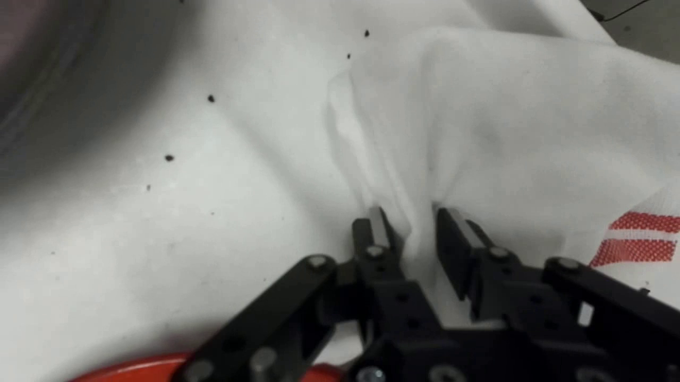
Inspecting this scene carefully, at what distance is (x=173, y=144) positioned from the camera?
0.167 m

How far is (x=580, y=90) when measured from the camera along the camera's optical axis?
0.156 meters

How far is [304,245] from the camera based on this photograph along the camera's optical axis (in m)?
0.180

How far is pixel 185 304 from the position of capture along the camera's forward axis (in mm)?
178

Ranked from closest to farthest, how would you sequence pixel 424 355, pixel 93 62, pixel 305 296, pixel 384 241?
pixel 424 355
pixel 305 296
pixel 384 241
pixel 93 62

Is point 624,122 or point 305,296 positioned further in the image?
point 624,122

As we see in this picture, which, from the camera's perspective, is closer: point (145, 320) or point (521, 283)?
point (521, 283)

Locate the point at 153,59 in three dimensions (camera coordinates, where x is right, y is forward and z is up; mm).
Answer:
(-77, 161, 55)

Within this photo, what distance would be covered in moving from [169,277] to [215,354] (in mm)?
106

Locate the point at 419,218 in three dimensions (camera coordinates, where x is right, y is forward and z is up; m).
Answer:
(0.032, 0.157, -0.011)

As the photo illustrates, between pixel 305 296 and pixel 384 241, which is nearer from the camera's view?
pixel 305 296

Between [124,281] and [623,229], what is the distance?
22.9cm

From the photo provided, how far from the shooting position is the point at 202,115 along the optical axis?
167 mm

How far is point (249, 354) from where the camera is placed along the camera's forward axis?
8.3 centimetres

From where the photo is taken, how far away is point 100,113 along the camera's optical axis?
0.530 ft

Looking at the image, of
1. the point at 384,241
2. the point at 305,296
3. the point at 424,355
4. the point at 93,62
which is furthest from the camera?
the point at 93,62

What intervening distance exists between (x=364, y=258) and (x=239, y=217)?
0.074 meters

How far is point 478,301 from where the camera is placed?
132 millimetres

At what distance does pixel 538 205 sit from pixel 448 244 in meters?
0.043

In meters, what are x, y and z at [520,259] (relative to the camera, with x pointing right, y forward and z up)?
(0.080, 0.173, -0.030)

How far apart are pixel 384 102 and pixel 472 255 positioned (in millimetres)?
68

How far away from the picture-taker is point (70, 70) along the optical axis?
0.158 m

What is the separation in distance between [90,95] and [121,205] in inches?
1.84
